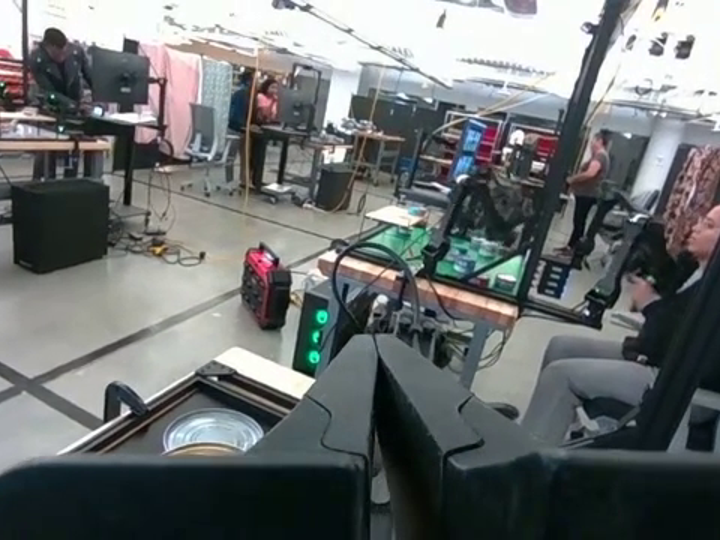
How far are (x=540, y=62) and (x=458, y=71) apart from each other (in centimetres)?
74.2

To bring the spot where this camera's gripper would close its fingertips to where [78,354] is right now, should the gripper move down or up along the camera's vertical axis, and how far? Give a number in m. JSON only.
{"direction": "down", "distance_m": 0.425}

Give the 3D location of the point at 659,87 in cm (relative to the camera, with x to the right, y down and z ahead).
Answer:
(254.2, -155.3, 425.6)

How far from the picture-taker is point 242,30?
4831 millimetres

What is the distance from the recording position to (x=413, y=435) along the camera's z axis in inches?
2.89

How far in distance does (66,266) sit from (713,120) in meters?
5.331

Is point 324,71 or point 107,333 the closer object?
point 107,333

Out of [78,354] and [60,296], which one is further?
[60,296]

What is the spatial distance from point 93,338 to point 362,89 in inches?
145.85

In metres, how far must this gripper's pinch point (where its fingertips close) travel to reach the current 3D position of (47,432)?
2.282

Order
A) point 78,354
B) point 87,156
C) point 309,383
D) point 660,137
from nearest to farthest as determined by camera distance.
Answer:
point 309,383, point 78,354, point 87,156, point 660,137

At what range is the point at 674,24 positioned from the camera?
409.0 centimetres

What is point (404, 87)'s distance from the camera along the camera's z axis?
16.500ft

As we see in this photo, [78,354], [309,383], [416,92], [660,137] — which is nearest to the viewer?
[309,383]

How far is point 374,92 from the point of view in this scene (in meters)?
5.101

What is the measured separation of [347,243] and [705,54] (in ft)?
12.570

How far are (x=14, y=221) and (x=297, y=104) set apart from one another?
115.89 inches

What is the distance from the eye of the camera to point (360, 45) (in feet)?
16.152

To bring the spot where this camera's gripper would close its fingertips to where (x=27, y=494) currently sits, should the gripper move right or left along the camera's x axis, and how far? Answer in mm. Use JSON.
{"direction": "left", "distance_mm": 27}

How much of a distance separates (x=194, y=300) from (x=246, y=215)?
89.63 inches

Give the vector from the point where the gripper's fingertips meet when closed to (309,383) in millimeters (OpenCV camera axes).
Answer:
(-112, 221, 919)

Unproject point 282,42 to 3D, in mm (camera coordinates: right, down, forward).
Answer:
(-796, -2326, 4932)

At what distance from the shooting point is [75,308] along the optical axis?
9.533ft

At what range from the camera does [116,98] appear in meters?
3.820

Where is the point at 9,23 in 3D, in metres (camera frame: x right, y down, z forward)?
(-3.238, -2.283, 4.281)

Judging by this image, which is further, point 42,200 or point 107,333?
point 42,200

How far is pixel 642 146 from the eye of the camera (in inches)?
174.08
